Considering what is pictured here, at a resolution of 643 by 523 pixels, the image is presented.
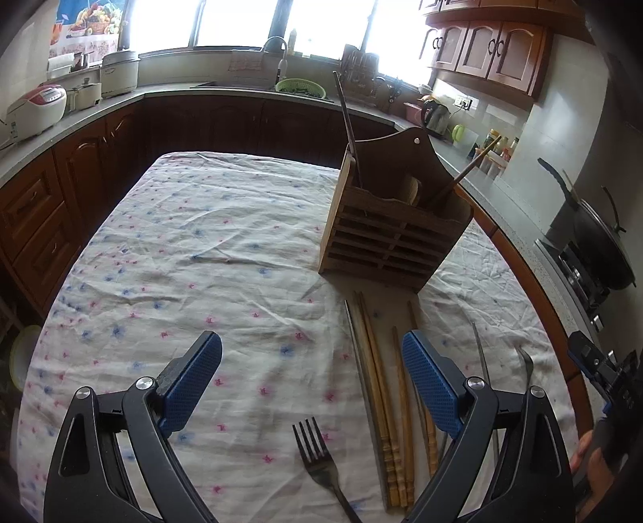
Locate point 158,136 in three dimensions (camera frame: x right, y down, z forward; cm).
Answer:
(-86.3, -73.2, 109.1)

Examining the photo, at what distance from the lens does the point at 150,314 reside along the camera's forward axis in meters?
0.205

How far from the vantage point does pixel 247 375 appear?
0.191 m

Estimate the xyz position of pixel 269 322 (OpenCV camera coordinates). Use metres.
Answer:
(-0.039, 0.056, 0.233)

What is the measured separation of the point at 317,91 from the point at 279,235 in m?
1.384

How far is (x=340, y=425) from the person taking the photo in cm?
17.5

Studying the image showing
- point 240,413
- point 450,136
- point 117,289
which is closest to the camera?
point 240,413

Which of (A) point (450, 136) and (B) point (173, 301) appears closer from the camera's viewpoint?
(B) point (173, 301)

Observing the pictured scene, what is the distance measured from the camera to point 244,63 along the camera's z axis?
125.5 cm

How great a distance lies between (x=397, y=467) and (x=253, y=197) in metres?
0.398

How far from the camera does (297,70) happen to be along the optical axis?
1320 mm

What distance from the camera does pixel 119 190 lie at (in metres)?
0.975

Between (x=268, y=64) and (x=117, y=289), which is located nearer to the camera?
(x=117, y=289)

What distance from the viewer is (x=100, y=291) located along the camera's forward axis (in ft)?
0.659

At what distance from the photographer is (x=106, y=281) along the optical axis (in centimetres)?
21.2

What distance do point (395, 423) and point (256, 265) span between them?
0.728ft

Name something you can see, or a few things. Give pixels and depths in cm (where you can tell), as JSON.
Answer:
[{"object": "rice cooker", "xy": [36, 109]}, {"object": "wooden utensil holder", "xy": [386, 225], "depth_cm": 24.3}, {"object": "floral tablecloth", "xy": [201, 250], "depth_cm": 27.8}, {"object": "fork", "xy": [322, 463], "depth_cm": 14.9}, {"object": "green colander", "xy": [299, 87], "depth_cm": 126.8}]

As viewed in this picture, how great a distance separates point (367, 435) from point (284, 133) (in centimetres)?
133.8
